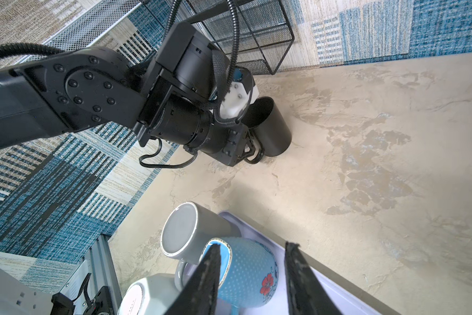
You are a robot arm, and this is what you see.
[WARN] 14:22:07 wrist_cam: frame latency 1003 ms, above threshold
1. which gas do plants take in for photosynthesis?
carbon dioxide
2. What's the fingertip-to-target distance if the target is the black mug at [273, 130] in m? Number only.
0.280
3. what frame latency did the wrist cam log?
It logged a frame latency of 1003 ms.
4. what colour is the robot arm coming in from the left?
The arm is black.
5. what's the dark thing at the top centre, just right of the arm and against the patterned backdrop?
a wire basket or rack
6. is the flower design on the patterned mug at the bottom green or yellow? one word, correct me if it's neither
Red
